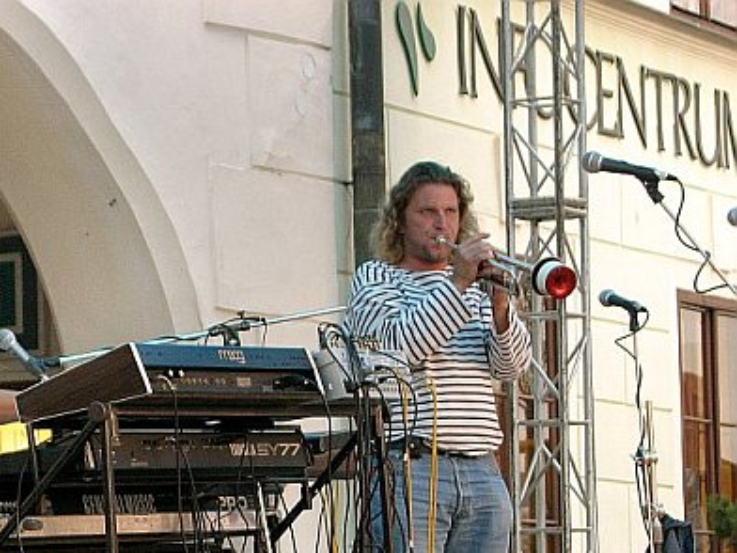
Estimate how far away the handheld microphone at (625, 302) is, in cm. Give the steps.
Edges: (598, 294), (647, 310)
Physical size parallel to the image plane: about 13.6 cm
Apparent size = sqrt((647 - 598)^2 + (310 - 294)^2) = 52 px
Focal length: about 3910 px
Distance from the camera = focal length * physical size / apparent size = 3910 * 13.6 / 52 = 1022.6 cm
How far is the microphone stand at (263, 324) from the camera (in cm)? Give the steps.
Edges: (201, 340), (341, 306)
Physical size parallel to the image plane: about 32.8 cm
Apparent size = sqrt((341 - 201)^2 + (340 - 306)^2) = 144 px
Distance from the camera = focal length * physical size / apparent size = 3910 * 32.8 / 144 = 890.6 cm
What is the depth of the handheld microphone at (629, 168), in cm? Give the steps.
Edges: (582, 160), (676, 177)
Physical size parallel to the image plane: about 24.7 cm
Apparent size = sqrt((676 - 582)^2 + (177 - 160)^2) = 96 px
Distance from the camera = focal length * physical size / apparent size = 3910 * 24.7 / 96 = 1006.0 cm
